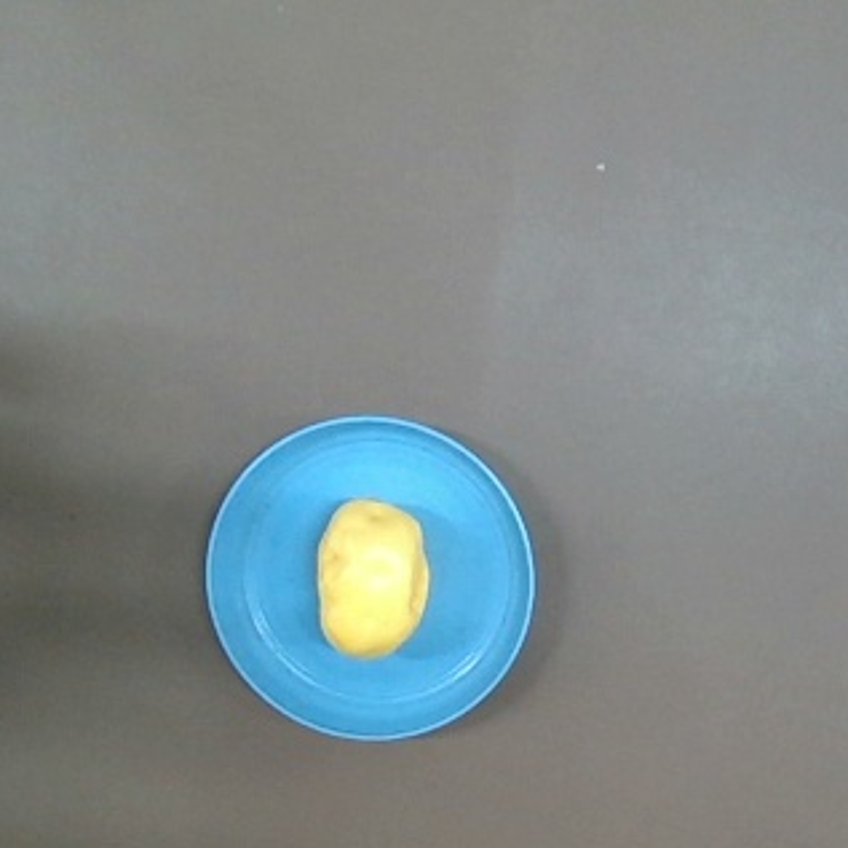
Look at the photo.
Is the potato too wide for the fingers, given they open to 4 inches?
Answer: No
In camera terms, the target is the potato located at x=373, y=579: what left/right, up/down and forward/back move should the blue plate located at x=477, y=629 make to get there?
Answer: 2.1 inches to the left, 1.4 inches up and 2.0 inches back
